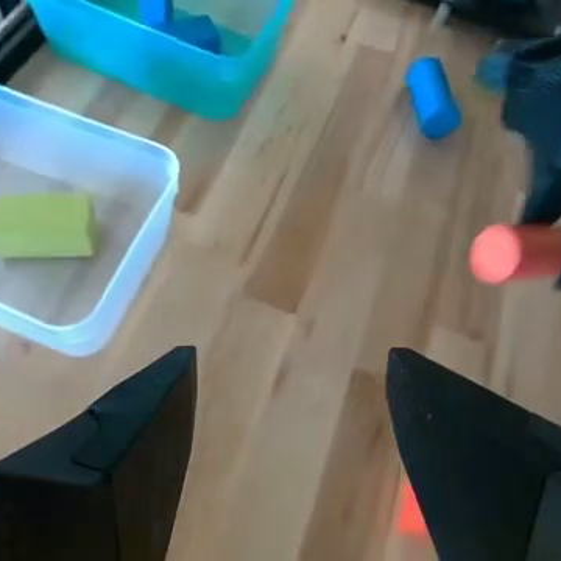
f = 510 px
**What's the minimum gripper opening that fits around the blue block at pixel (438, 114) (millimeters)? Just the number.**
28

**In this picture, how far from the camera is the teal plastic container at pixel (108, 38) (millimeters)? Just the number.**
372

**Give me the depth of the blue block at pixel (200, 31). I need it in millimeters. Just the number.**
408

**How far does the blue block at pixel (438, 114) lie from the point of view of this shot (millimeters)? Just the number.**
403

